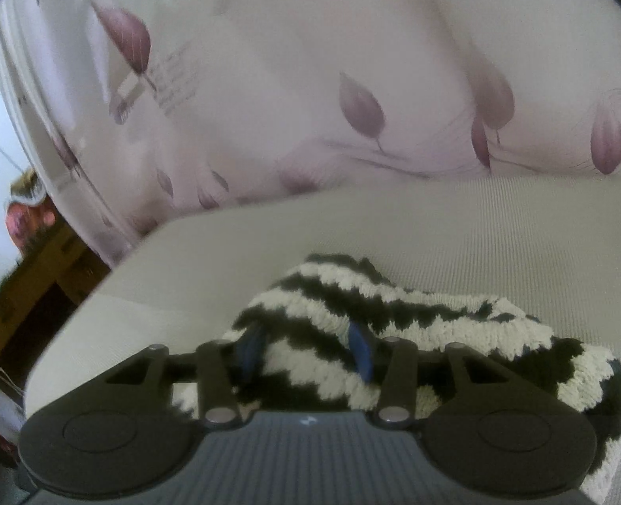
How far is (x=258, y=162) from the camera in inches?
16.96

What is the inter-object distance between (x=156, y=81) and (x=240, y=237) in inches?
10.37

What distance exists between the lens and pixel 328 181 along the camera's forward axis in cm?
41.6

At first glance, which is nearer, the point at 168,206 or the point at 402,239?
the point at 402,239

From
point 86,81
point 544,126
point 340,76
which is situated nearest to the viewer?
point 544,126

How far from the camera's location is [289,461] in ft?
0.155

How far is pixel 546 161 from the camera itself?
232 millimetres

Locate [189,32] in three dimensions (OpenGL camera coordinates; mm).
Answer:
(-154, 283, -284)

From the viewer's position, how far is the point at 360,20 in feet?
0.780

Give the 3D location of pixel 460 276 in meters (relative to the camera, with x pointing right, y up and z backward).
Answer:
(0.115, -0.017, -0.209)

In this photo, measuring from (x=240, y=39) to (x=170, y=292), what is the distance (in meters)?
0.358

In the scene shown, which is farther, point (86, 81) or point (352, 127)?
point (86, 81)

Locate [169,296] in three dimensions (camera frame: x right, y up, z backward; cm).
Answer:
(-20.3, -6.2, -39.2)

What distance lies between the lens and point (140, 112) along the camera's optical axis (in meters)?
0.482

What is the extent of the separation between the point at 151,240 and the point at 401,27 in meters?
0.683

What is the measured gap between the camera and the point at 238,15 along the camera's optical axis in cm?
26.9

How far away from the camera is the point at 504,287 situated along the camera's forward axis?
181mm

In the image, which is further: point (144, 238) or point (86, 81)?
point (144, 238)

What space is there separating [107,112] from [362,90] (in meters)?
0.572

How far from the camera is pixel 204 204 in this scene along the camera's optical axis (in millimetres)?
604

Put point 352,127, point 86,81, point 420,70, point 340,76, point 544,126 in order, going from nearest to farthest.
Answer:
1. point 544,126
2. point 420,70
3. point 340,76
4. point 352,127
5. point 86,81

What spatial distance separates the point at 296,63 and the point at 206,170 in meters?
0.288

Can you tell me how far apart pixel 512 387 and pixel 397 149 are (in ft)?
1.069
